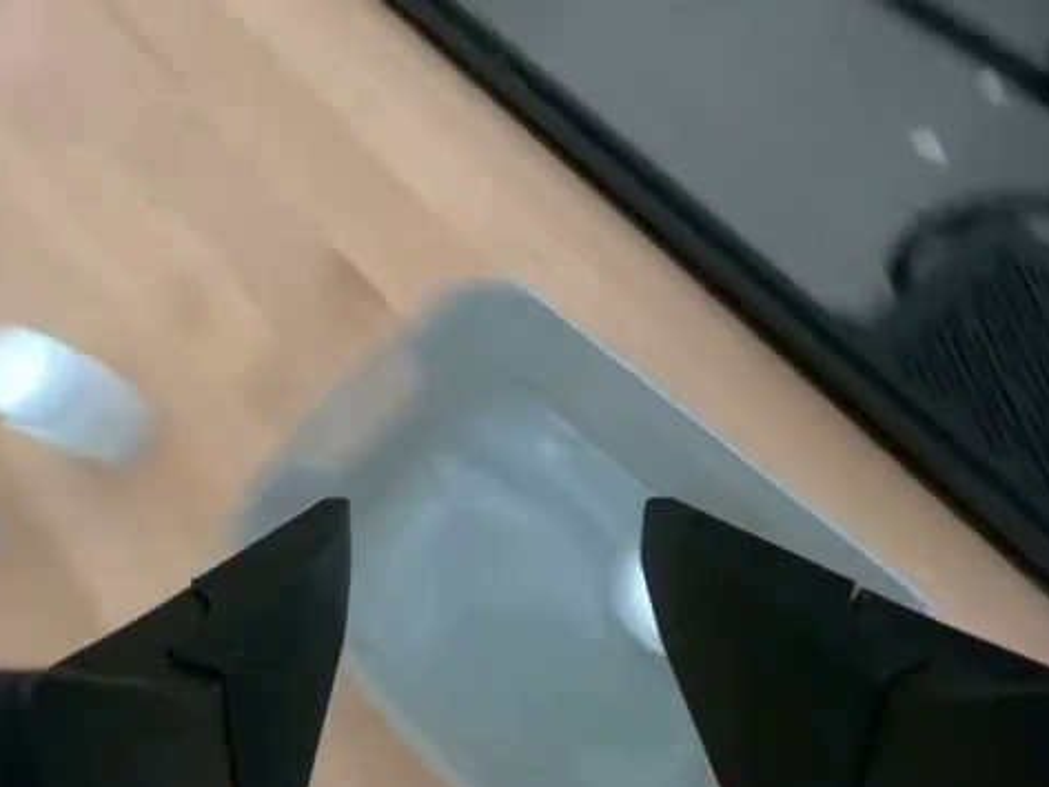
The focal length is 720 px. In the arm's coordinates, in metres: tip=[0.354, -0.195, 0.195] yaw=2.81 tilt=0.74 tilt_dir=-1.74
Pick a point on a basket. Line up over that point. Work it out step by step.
Basket: at (486, 510)
Spot straight below the gripper: (522, 619)
Gap right in the image ≈ -0.012 m
Gap up in the image ≈ 0.045 m
Image right, in the arm's axes = (cos(yaw), sin(yaw)) = (cos(2.81), sin(2.81)) = (-0.946, 0.326)
Image up, in the arm's axes = (-sin(yaw), cos(yaw)) = (-0.326, -0.946)
Move = gap right × image right + gap up × image up = -0.012 × (-0.946, 0.326) + 0.045 × (-0.326, -0.946) = (-0.003, -0.046) m
New position = tip + move = (0.354, -0.195) + (-0.003, -0.046) = (0.351, -0.241) m
Distance to move = √((-0.003)² + (-0.046)²) = 0.046 m
Lined up before the move (within 0.02 m)? 0.046 ≥ 0.02, so no
